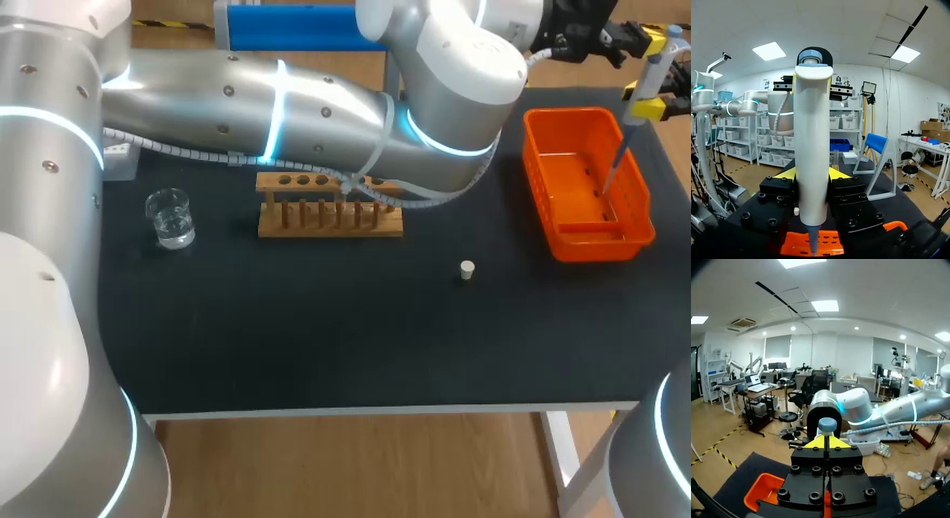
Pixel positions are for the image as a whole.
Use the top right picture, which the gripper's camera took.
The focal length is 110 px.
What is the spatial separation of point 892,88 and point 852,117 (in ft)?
5.623

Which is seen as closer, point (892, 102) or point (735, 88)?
point (892, 102)

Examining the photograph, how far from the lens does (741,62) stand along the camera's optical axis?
2.085 metres

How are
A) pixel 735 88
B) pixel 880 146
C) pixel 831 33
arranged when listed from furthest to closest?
pixel 735 88 > pixel 831 33 > pixel 880 146

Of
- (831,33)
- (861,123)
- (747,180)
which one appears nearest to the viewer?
(831,33)

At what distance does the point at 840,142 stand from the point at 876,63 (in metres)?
2.250

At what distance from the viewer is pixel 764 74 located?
2.858 metres

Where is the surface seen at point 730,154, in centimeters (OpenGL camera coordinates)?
(-263.7, -76.0, -254.3)

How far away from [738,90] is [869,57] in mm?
4061

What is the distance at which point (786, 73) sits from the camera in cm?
278.8

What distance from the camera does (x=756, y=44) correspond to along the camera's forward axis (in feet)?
5.027

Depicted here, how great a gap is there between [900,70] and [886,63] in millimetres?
641

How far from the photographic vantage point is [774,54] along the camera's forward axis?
6.548ft

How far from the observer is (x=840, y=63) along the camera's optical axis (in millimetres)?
2601

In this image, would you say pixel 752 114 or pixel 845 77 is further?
pixel 845 77

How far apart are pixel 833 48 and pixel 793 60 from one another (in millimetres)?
1089

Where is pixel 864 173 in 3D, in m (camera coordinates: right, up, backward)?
(0.289, -0.289, -0.663)

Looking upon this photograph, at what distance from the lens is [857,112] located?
98.43 inches

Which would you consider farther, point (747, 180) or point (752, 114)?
point (747, 180)

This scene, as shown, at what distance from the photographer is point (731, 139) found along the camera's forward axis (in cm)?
250.6

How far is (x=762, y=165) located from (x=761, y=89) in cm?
214.3

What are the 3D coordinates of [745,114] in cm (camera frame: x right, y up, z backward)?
(-53.7, 10.8, -68.3)

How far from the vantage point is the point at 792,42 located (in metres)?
1.698
